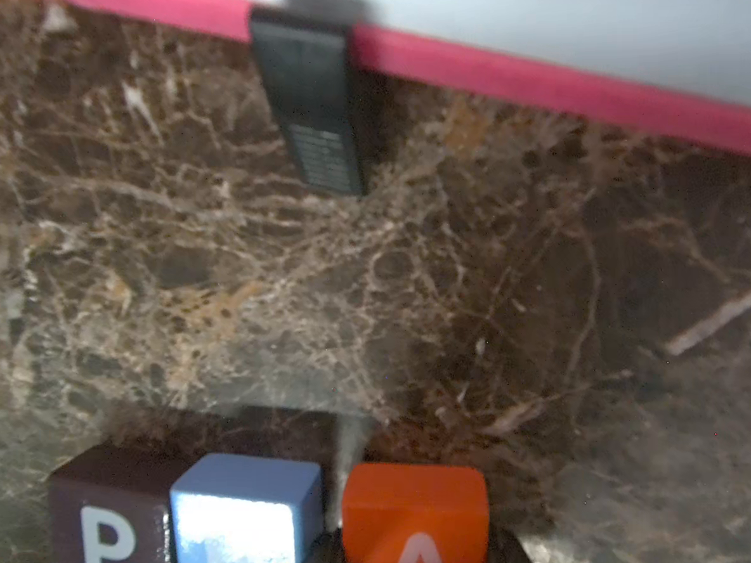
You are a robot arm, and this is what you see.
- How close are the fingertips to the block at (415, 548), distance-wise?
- That's about 0.5 in.
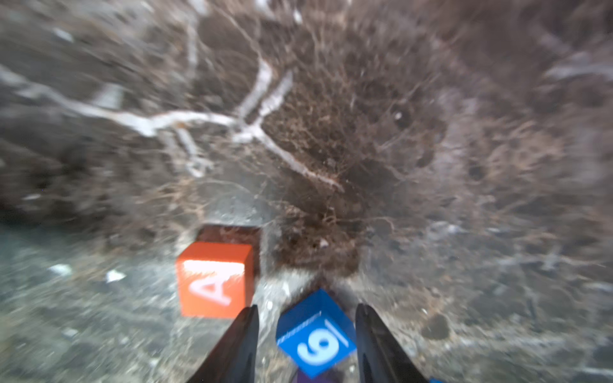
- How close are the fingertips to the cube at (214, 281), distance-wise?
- That's about 1.7 in.
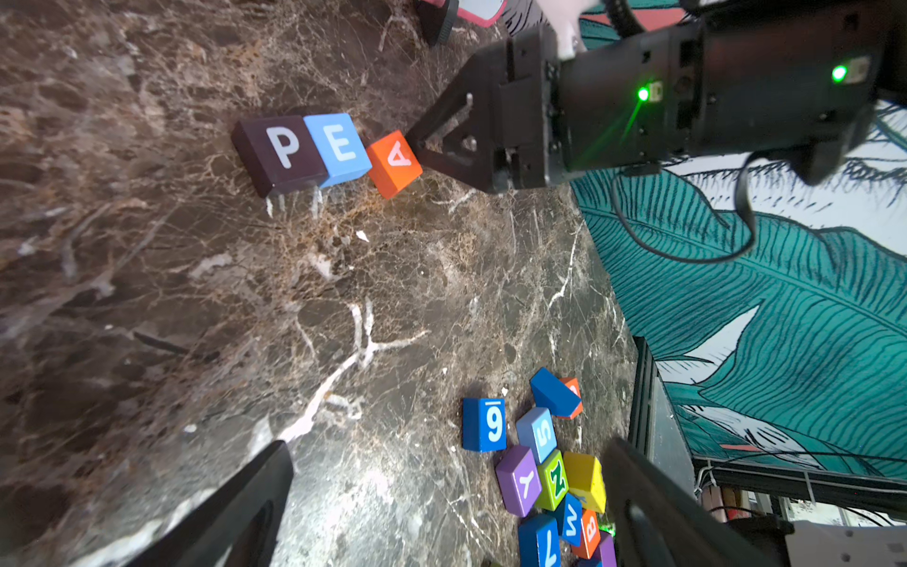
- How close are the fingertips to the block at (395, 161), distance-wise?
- That's about 6.1 in.
